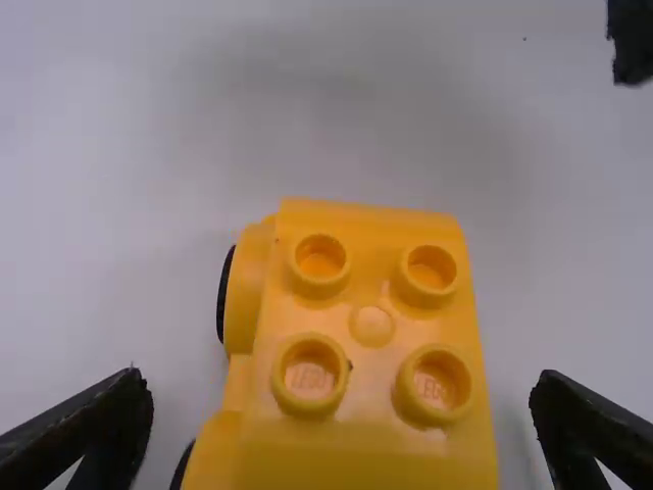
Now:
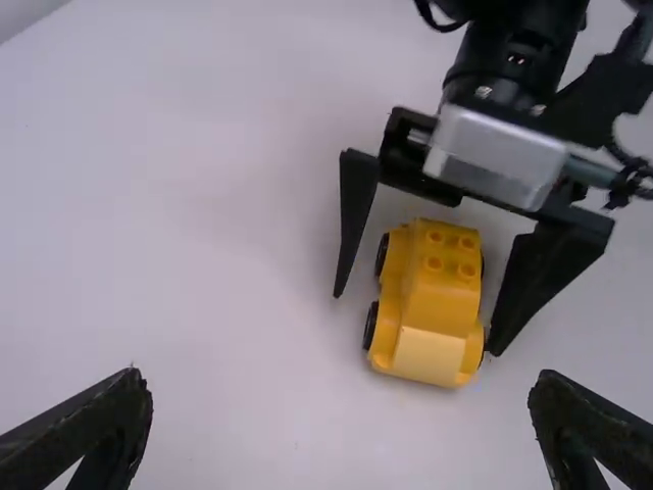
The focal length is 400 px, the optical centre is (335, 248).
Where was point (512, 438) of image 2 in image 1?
out of view
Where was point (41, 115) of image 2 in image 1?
out of view
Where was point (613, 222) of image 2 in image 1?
moved
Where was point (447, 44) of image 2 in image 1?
out of view
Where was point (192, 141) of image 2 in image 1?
out of view
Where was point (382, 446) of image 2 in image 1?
out of view
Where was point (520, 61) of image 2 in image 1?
moved
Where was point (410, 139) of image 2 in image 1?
moved
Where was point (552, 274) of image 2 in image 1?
moved
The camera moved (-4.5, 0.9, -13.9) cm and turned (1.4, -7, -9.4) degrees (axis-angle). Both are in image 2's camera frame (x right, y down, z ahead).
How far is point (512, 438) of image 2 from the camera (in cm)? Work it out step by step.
Same point in image 1: out of view, so can't triangulate
Estimated depth ≈ 20.6 cm
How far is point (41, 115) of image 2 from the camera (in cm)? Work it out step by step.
Same point in image 1: out of view, so can't triangulate
Estimated depth ≈ 30.7 cm
